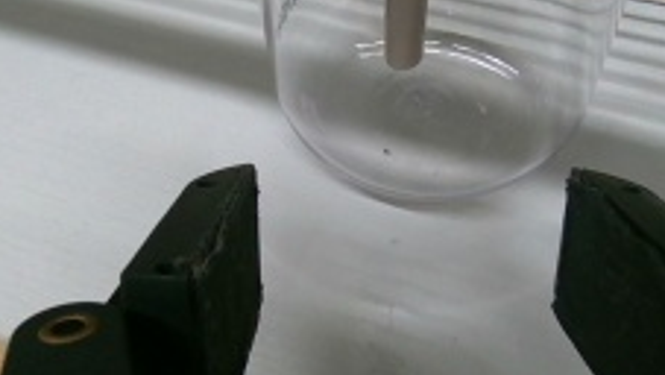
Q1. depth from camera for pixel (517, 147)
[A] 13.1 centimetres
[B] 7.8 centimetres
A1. A

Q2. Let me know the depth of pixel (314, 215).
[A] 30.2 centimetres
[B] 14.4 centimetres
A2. B

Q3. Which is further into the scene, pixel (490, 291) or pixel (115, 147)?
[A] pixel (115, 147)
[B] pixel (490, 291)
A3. A

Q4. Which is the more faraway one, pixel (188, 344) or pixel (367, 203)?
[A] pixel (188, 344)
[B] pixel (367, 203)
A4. B

